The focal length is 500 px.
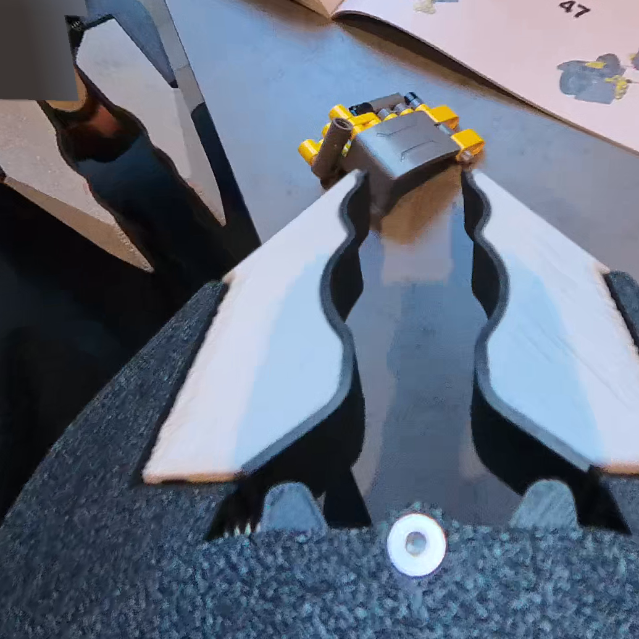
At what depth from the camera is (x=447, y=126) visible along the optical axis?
18.1 cm

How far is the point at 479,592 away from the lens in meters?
0.052

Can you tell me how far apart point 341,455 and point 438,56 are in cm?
18.7

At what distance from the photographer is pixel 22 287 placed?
23.6cm

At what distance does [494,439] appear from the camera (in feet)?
0.244

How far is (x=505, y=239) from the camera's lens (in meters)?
0.098

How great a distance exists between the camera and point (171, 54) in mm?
1173

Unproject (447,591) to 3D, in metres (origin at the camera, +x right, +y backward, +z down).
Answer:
(0.013, -0.053, 0.026)

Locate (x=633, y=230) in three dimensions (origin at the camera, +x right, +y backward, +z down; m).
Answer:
(0.112, -0.158, -0.031)

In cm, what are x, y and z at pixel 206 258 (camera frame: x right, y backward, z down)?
(-6.8, -33.3, -4.2)

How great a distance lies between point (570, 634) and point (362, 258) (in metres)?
0.152

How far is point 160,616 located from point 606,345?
6.6cm

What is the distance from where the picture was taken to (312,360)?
3.21 inches

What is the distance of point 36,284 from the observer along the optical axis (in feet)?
0.791

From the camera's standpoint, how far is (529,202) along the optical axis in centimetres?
17.2
